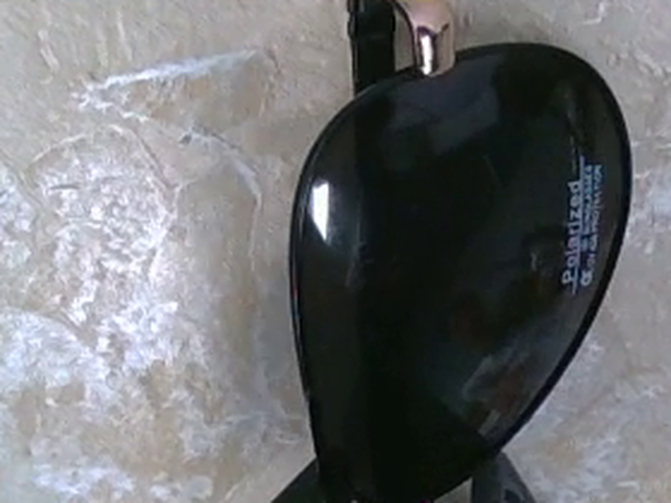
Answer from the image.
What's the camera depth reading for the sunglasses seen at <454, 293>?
approx. 0.121m
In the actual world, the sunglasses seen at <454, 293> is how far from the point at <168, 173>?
approx. 0.043m
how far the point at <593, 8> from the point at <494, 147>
approx. 0.026m
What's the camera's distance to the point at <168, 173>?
approx. 0.133m
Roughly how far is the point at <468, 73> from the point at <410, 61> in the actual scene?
approx. 0.009m
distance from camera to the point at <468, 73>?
approx. 0.113m
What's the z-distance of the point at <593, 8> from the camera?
approx. 0.124m
